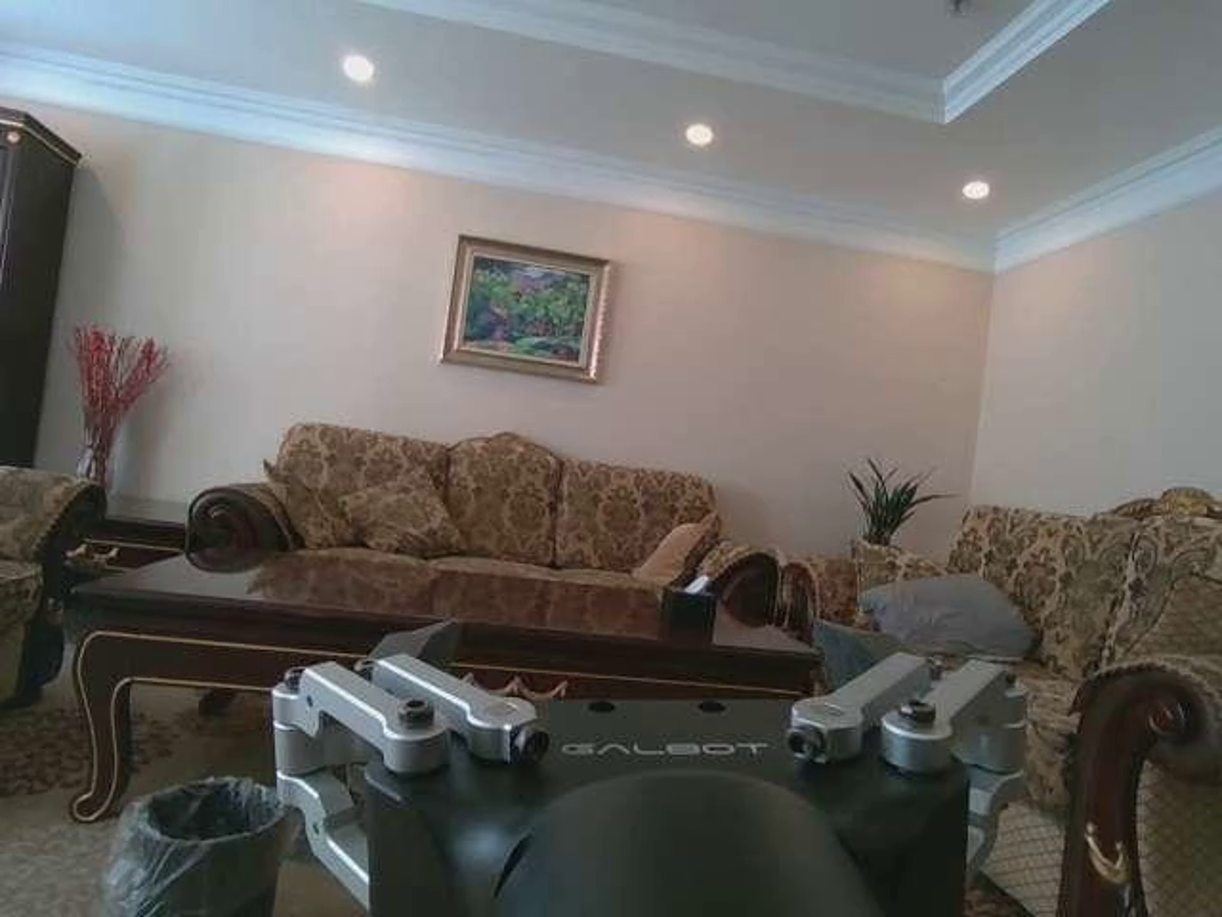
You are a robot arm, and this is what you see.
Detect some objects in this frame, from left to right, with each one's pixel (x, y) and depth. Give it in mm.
red branch bouquet: [115, 371]; 3407 mm
dark wooden side table: [132, 533]; 2750 mm
black trash can: [216, 847]; 1097 mm
beige patterned cushion: [317, 516]; 2949 mm
beige patterned cushion: [337, 459]; 3369 mm
beige patterned cushion: [407, 514]; 3198 mm
beige patterned cushion: [501, 495]; 3482 mm
framed painting: [512, 306]; 3799 mm
brown floral sofa: [533, 524]; 3487 mm
beige patterned cushion: [613, 518]; 3527 mm
beige patterned cushion: [680, 551]; 3182 mm
green potted plant: [886, 503]; 3780 mm
gray pillow: [946, 614]; 2335 mm
brown floral sofa: [1123, 675]; 1441 mm
beige patterned cushion: [1167, 551]; 2071 mm

